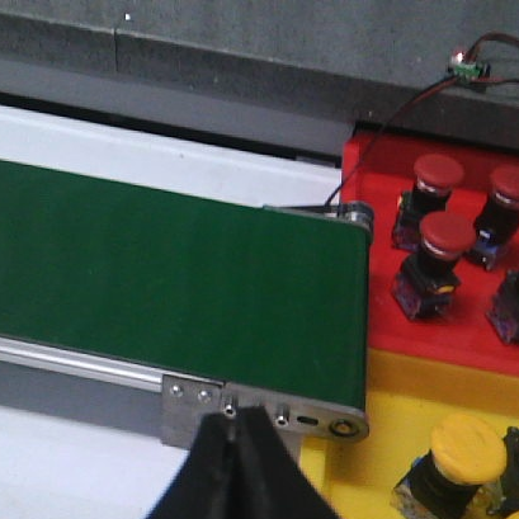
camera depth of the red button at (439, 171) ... 18.7 inches.
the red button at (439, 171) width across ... 1.5 inches.
